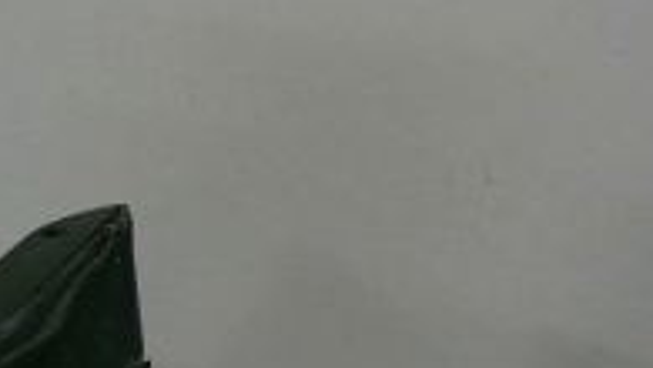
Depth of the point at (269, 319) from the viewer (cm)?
Approx. 12.5 centimeters.
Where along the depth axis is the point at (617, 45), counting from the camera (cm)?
Approx. 15.3 centimeters.
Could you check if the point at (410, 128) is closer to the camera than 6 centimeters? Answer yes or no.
No.
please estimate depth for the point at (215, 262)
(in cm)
Approx. 13.1 centimeters.
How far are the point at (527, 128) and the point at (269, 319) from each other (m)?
Approx. 0.063 meters.
